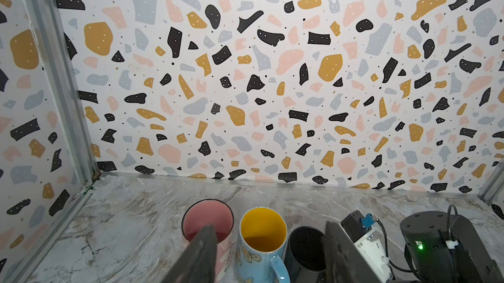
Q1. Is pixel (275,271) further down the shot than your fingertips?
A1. Yes.

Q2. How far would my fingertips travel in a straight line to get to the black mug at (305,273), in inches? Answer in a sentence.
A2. The Euclidean distance from the gripper fingertips to the black mug at (305,273) is 13.9 in.

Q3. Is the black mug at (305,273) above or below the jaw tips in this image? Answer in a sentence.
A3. In the image, the black mug at (305,273) is below the jaw tips.

